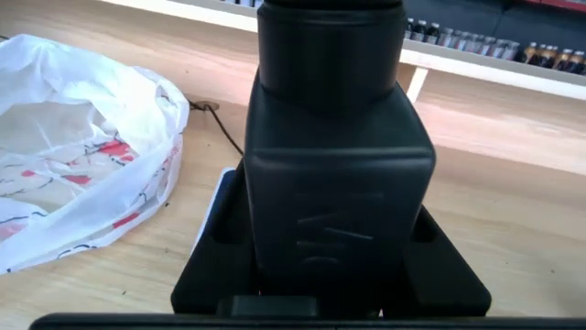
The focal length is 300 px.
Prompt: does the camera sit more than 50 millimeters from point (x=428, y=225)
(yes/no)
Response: yes

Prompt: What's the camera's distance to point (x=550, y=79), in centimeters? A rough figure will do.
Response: Around 44 centimeters.

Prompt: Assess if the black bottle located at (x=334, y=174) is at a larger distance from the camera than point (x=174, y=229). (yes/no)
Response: no

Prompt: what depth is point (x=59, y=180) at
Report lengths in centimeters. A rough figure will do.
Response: I'd estimate 35 centimeters.

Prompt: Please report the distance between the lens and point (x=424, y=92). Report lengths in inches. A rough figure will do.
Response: Somewhere near 22 inches.

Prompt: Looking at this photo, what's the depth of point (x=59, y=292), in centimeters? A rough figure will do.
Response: Estimated at 24 centimeters.

